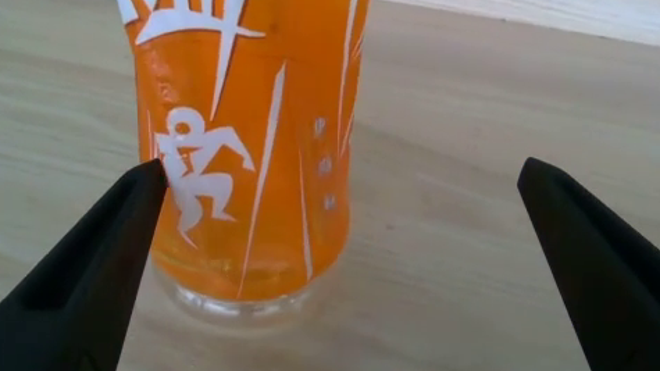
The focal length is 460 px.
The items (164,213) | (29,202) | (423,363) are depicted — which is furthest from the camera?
(29,202)

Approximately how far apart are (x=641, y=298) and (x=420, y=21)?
355mm

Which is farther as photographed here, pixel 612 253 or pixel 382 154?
pixel 382 154

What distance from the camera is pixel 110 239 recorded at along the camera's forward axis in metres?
0.088

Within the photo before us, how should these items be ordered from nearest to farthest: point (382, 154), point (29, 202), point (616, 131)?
1. point (29, 202)
2. point (382, 154)
3. point (616, 131)

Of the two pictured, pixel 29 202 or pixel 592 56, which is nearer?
pixel 29 202

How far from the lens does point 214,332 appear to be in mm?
153

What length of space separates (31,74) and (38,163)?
9.5cm

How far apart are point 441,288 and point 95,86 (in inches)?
8.95

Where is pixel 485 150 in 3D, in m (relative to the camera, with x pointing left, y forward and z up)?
(-0.085, 0.253, 0.019)

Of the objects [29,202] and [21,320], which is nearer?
[21,320]

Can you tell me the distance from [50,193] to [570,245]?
0.201 metres

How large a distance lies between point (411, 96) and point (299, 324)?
18.2 cm

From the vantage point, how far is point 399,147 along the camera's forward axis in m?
0.248

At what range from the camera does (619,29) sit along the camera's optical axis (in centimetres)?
39.9

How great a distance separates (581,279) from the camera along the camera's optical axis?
0.090 m

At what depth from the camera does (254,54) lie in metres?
0.097

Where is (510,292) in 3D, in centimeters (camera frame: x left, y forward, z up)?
(-7.0, 18.0, -4.2)

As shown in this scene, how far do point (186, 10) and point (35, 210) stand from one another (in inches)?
5.66

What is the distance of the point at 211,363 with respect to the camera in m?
0.145

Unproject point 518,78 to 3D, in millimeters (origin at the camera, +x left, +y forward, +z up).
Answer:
(-133, 328, 76)

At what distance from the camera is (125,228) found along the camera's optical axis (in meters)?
0.092

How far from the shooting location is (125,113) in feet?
0.821
